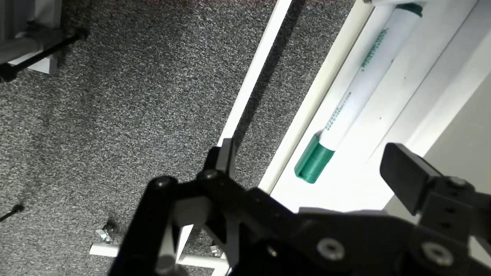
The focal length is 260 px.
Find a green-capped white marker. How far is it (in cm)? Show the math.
Pixel: (319, 151)
Opposite edges: (349, 85), (369, 97)
Apparent span = √((369 − 349)² + (97 − 85)²) = 23 px
Real span ≈ 1.7 cm
Distance from the camera = focal length × real span ÷ apparent span = 260 × 1.7 ÷ 23 = 19.2 cm
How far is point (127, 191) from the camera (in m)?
0.98
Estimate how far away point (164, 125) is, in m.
0.89
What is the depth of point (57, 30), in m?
0.68
